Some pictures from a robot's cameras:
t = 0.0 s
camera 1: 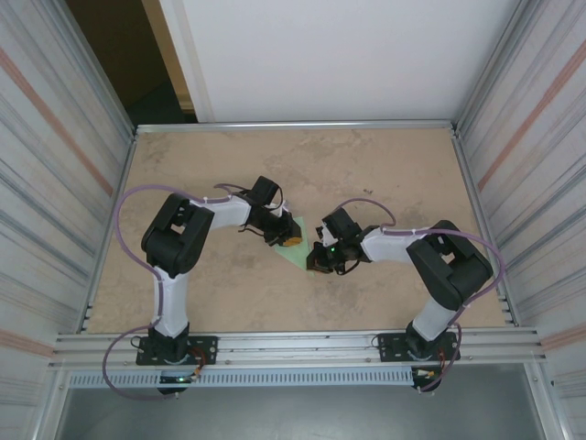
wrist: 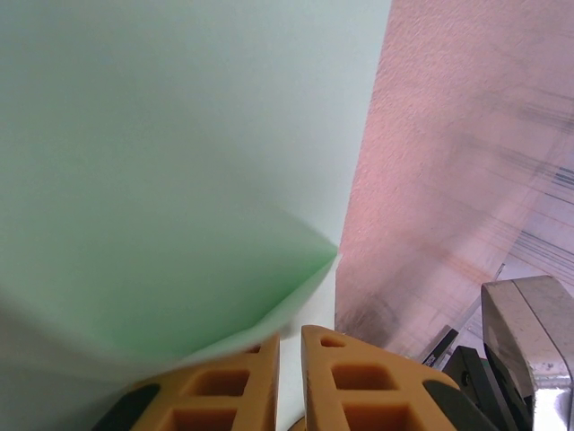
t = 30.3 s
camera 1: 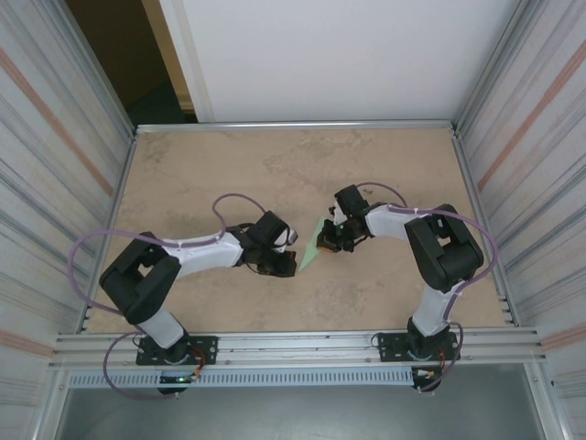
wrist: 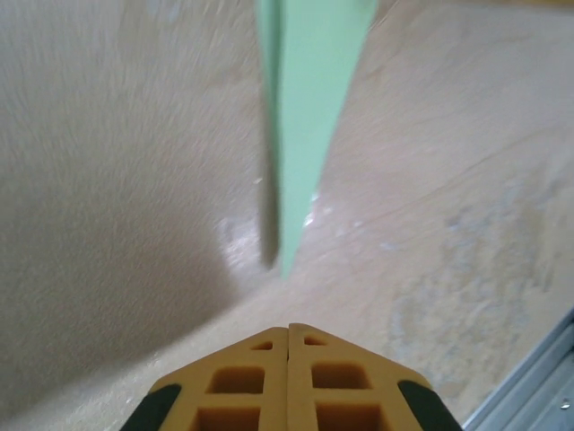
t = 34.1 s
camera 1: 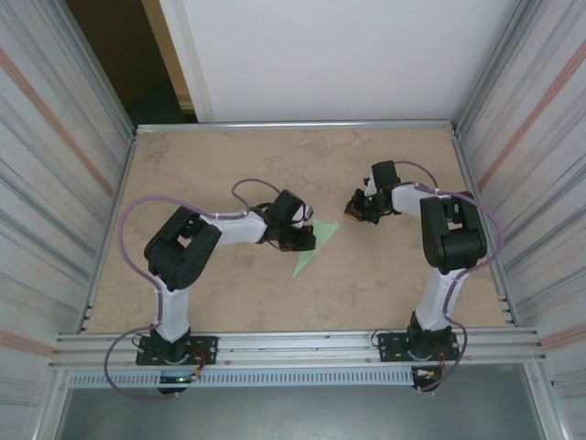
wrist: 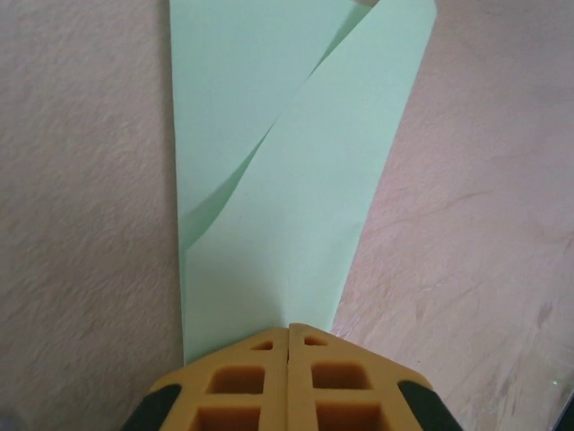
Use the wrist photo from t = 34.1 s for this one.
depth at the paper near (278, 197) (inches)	3.4
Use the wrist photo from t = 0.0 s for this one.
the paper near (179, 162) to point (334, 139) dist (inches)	1.4
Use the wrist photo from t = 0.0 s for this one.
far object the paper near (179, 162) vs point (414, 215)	point (414, 215)
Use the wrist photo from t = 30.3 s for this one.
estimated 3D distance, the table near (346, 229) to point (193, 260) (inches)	2.2
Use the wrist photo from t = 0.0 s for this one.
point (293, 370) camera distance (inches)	4.6
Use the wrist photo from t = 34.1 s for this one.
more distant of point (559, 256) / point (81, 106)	point (559, 256)
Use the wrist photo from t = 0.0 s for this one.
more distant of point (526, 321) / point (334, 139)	point (526, 321)
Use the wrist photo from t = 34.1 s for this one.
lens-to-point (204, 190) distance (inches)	3.0
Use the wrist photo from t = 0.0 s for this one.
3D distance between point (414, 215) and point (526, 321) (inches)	1.9
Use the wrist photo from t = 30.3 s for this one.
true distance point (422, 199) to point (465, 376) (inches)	4.5
